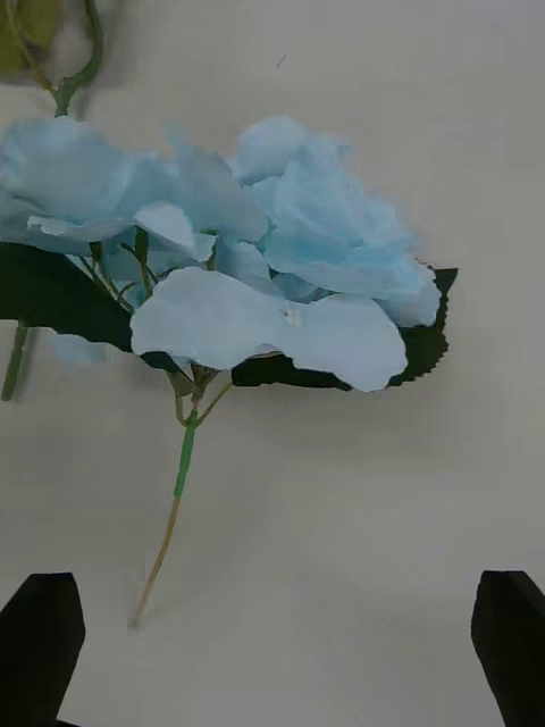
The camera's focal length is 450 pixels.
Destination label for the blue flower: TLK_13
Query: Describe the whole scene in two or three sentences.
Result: A light blue artificial-looking flower with dark green leaves and a thin stem lies on a plain, pale grey surface. Parts of other greenery show at the upper left. Two dark gripper tips are visible at the lower left and lower right corners.
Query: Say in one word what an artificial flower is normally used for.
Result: Decoration
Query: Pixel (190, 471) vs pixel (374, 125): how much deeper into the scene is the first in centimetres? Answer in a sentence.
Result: That's about 4.7 cm.
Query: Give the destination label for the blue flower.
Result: TLK_13
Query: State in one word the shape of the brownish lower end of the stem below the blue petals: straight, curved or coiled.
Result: Curved
